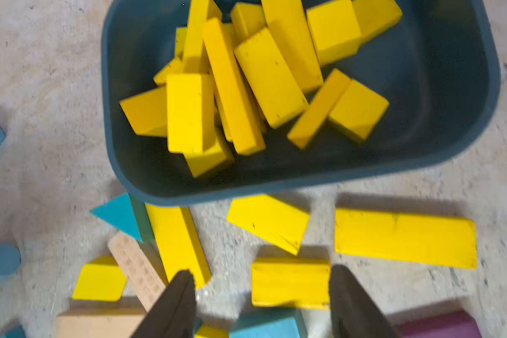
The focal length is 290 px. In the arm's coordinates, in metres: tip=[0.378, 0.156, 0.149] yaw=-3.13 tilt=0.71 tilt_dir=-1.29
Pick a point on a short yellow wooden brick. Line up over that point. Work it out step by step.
Short yellow wooden brick: pixel (288, 283)
Where the gripper would land: (296, 239)
Error right in the picture ~ -0.006 m
Error up in the picture ~ -0.029 m
Picture right, in the arm's axes = (cos(yaw), sin(yaw)) = (cos(-3.13), sin(-3.13)) = (-1.000, -0.012)
Picture up, in the arm's axes = (-sin(yaw), cos(yaw)) = (0.012, -1.000)
Move = error right * picture right + error up * picture up = -0.006 * (-1.000, -0.012) + (-0.029) * (0.012, -1.000) = (0.006, 0.029) m
Goal = tip + move = (0.378, 0.156) + (0.006, 0.029) = (0.384, 0.185) m
Distance to move = sqrt(0.006**2 + 0.029**2) = 0.030 m
Lined up before the move (within 0.02 m)? 0.030 >= 0.02, so no
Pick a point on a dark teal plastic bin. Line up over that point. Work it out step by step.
Dark teal plastic bin: pixel (466, 11)
Where the gripper would land: (296, 239)
Error right in the picture ~ 0.107 m
Error up in the picture ~ 0.129 m
Picture right, in the arm's axes = (cos(yaw), sin(yaw)) = (cos(-3.13), sin(-3.13)) = (-1.000, -0.012)
Picture up, in the arm's axes = (-sin(yaw), cos(yaw)) = (0.012, -1.000)
Move = error right * picture right + error up * picture up = 0.107 * (-1.000, -0.012) + 0.129 * (0.012, -1.000) = (-0.105, -0.130) m
Goal = tip + move = (0.378, 0.156) + (-0.105, -0.130) = (0.273, 0.026) m
Distance to move = sqrt((-0.105)**2 + (-0.130)**2) = 0.167 m
Lined up before the move (within 0.02 m)? 0.167 >= 0.02, so no
